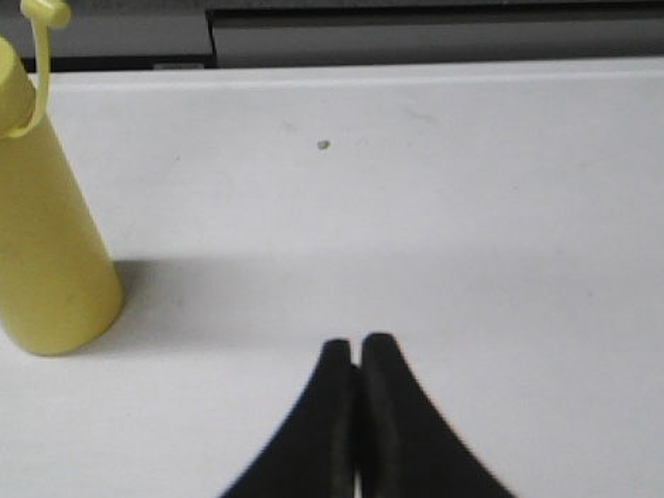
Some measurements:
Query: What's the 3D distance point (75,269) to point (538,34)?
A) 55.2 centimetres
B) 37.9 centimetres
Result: B)
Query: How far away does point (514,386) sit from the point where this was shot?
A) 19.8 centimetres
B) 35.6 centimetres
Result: B)
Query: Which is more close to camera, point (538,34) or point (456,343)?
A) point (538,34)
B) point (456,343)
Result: B)
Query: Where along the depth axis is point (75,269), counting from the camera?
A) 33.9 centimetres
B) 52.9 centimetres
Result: A)
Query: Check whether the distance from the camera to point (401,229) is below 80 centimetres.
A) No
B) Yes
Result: B)
